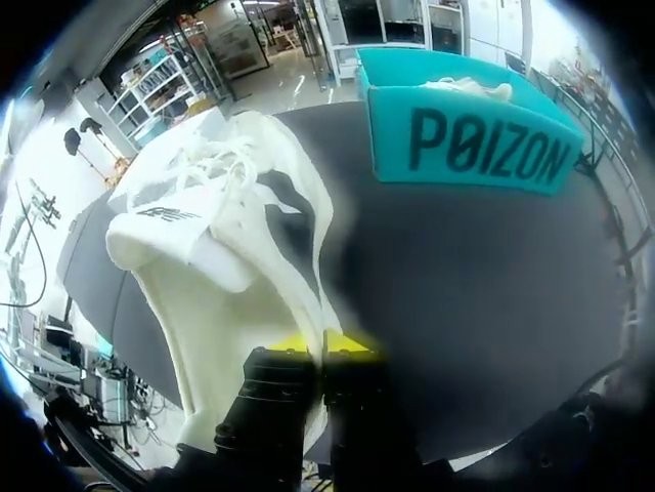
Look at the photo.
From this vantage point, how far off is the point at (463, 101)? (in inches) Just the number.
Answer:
6.5
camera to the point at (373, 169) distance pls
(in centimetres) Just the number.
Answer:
33.5
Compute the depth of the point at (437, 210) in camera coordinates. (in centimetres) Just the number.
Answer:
27.4
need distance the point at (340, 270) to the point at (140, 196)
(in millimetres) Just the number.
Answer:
511
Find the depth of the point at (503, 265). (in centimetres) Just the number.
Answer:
21.4
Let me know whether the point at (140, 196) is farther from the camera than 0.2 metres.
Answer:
Yes
